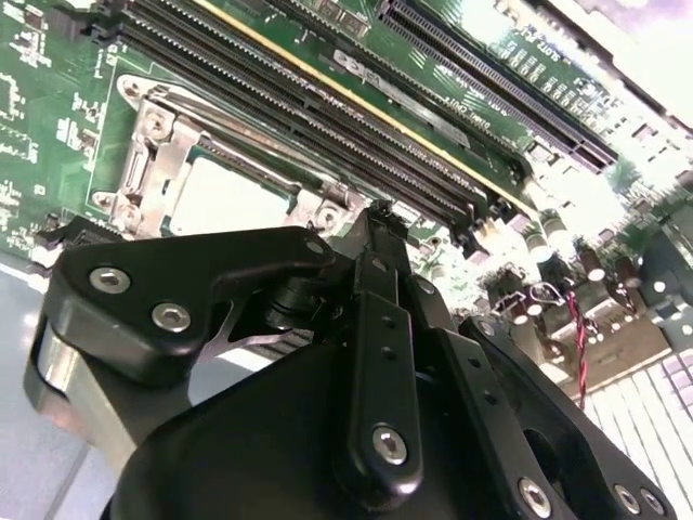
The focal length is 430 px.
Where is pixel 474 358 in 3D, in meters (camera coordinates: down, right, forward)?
(0.021, 0.028, 0.092)

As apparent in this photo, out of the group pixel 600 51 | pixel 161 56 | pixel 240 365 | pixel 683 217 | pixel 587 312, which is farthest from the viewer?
pixel 240 365

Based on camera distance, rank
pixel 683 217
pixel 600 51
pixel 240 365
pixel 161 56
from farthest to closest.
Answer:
pixel 240 365 > pixel 683 217 > pixel 161 56 > pixel 600 51

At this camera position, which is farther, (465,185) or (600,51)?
(465,185)

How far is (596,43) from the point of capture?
63mm

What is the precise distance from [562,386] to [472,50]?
14.9cm

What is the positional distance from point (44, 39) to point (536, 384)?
178 mm

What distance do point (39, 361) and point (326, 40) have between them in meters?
0.105

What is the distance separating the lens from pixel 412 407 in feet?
0.236

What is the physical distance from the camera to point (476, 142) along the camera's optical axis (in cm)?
13.6

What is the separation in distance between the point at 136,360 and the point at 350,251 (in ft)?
0.249

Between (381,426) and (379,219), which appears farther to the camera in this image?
(379,219)

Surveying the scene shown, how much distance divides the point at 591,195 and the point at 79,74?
18.6 cm

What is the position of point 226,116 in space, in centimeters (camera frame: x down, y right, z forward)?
(-4.9, -4.1, 14.7)

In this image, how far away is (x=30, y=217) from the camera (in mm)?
190

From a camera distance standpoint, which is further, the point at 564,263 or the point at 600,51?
the point at 564,263

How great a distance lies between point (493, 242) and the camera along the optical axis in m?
0.153

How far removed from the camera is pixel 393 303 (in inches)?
4.19

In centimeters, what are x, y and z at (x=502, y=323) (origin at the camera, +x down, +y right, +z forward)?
(3.2, 7.6, 20.6)

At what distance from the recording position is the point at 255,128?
0.491ft

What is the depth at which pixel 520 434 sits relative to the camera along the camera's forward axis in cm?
7.5

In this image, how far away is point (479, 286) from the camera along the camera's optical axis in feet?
0.635

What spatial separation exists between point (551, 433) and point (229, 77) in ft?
0.443
